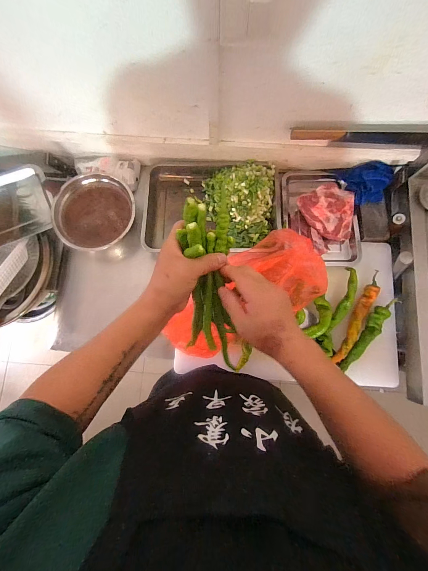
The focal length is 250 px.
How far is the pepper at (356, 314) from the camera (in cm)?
66.9
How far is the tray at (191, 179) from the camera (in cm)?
75.0
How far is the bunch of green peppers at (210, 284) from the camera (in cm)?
38.6
